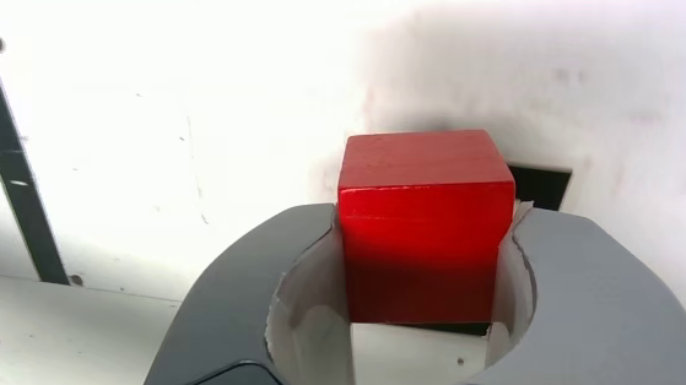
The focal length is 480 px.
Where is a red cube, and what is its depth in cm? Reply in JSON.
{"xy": [426, 199], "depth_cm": 10.7}
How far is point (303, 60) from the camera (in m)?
0.201
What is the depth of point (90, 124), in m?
0.230
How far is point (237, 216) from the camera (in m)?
0.249
